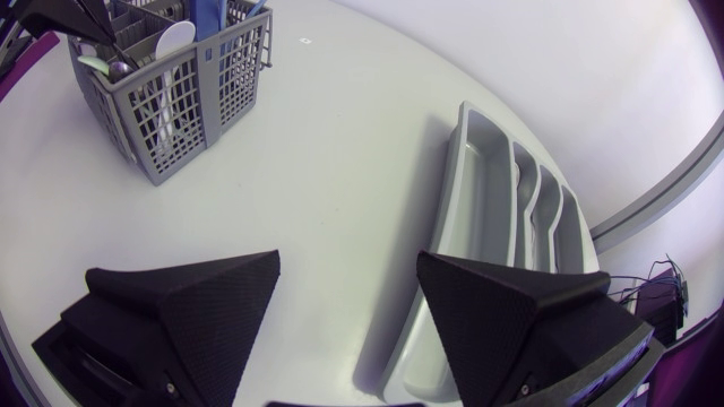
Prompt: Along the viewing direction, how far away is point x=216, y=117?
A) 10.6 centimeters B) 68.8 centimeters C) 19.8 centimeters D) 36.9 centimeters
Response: C) 19.8 centimeters

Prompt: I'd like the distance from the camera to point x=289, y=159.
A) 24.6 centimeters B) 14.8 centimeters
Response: A) 24.6 centimeters

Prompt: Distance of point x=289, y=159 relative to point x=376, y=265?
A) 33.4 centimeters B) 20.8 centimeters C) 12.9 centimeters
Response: C) 12.9 centimeters

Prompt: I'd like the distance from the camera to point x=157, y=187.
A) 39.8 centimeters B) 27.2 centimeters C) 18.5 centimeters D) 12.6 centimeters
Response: C) 18.5 centimeters

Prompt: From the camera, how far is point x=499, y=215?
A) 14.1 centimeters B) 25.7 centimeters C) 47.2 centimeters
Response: B) 25.7 centimeters

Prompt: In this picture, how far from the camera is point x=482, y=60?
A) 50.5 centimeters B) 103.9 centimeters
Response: A) 50.5 centimeters

